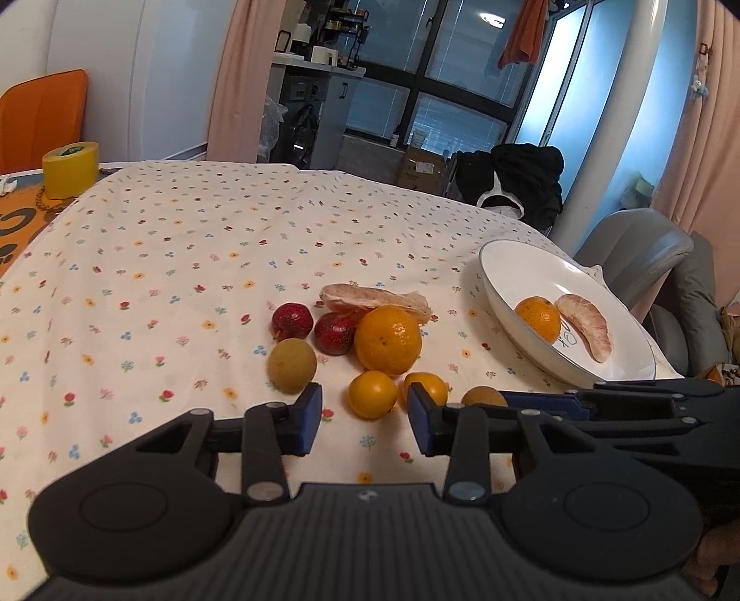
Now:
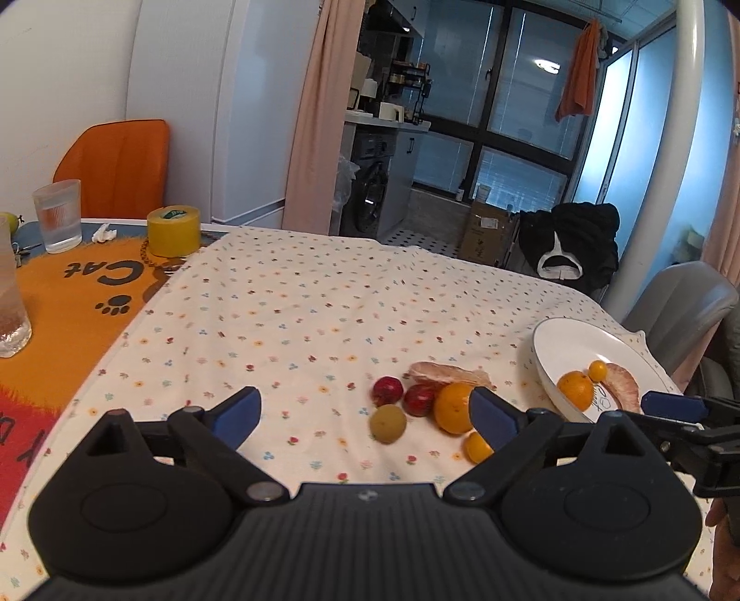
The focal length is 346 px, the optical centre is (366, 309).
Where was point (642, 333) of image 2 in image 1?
[599, 268]
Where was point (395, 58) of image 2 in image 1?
[332, 5]
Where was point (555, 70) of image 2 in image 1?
[500, 23]
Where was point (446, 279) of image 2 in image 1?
[373, 201]
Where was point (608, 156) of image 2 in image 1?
[552, 103]
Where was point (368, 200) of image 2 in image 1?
[297, 145]
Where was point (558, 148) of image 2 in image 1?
[499, 96]
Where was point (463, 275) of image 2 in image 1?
[393, 199]
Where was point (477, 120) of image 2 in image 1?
[414, 67]
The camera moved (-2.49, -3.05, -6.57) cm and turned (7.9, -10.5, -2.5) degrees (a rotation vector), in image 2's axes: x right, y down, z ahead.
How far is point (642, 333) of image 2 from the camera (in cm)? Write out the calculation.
Match in image 1: (599, 268)
Lens distortion: too large to triangulate
Depth by eye ≈ 44.5 cm
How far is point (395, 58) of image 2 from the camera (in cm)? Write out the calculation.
Match in image 1: (332, 5)
Lens distortion: too large to triangulate
Depth by eye ≈ 229.1 cm
